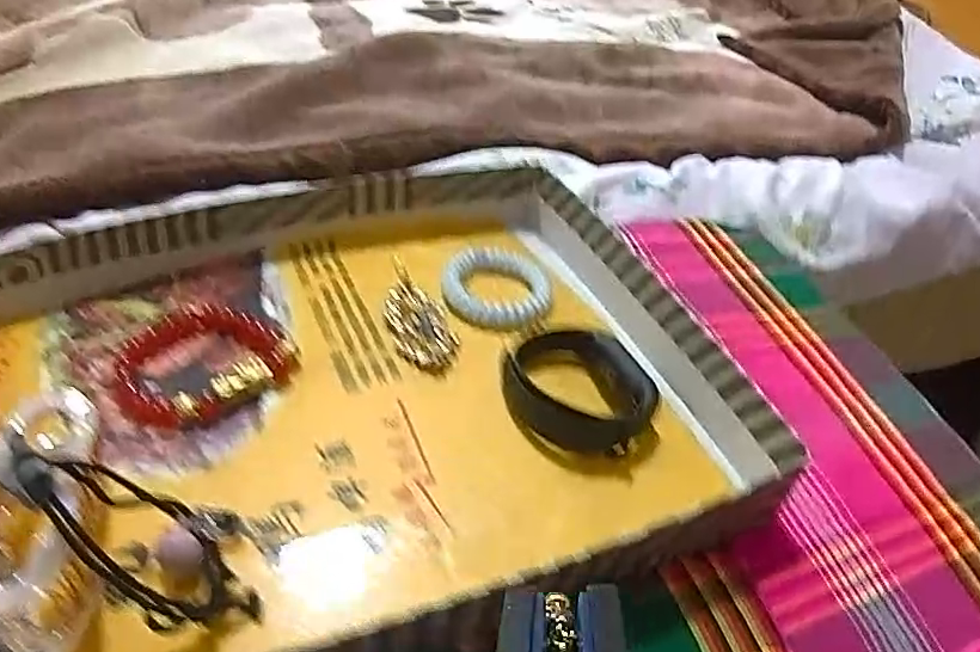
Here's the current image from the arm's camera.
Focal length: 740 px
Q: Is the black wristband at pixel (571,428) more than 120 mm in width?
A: No
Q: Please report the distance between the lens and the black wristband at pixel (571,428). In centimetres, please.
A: ~27.8 cm
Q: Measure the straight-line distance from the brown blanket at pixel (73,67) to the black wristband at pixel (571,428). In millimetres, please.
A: ~699 mm
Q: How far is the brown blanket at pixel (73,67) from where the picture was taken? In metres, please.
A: ~0.574 m
